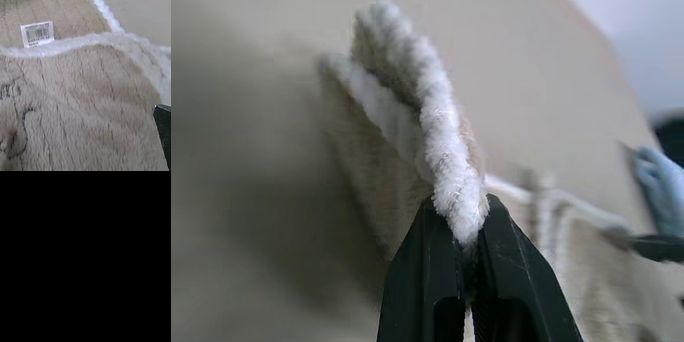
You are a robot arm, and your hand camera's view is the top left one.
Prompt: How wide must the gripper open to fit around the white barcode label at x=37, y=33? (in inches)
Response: Close to 0.6 inches.

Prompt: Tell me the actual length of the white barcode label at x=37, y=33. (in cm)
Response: around 2.2 centimeters

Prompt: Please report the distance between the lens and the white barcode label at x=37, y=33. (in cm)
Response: The camera is 16.2 centimeters from the white barcode label at x=37, y=33.

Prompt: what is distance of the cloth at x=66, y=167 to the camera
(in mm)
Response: Around 103 millimeters.

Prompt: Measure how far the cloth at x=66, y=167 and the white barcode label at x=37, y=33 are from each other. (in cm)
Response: Just about 9.6 centimeters.

